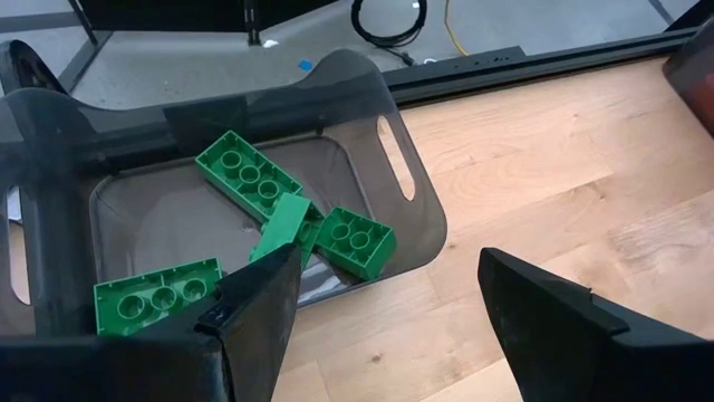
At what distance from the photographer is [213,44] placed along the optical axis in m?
1.304

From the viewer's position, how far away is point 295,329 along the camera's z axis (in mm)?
230

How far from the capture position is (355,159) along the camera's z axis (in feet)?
0.919

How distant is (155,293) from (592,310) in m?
0.208

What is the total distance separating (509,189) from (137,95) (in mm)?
1264

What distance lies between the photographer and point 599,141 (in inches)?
13.71

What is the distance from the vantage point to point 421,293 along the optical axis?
0.838ft

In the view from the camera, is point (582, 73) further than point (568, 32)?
No

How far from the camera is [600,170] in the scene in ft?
1.097

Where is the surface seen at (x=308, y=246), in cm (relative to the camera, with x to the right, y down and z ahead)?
(-3.3, 2.6, 23.2)

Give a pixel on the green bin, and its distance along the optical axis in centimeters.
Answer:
(418,228), 21.2 centimeters

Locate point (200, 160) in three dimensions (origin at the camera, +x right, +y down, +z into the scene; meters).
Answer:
(-0.103, -0.029, 0.233)

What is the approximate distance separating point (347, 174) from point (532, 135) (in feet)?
0.599

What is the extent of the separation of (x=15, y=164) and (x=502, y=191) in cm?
31.7

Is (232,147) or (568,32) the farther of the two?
(568,32)

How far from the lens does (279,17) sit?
1.344 metres

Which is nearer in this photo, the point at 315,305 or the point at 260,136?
the point at 315,305

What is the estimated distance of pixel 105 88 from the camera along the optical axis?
3.799ft
